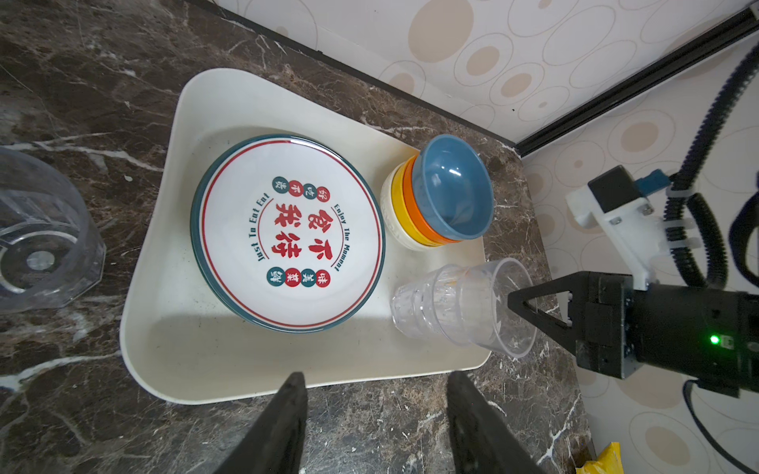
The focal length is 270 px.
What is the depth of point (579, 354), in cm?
19.9
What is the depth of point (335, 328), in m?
0.30
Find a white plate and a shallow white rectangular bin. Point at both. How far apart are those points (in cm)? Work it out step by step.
White plate: at (288, 239), depth: about 28.4 cm
Shallow white rectangular bin: at (199, 356), depth: about 23.1 cm
Difference in the image plane: about 11.2 cm
Depth difference = 28.4 - 23.1 = 5.3 cm
Straight-line distance = sqrt(difference in the image plane^2 + depth difference^2) = sqrt(11.2^2 + 5.3^2) = 12.4 cm
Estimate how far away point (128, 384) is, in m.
0.21
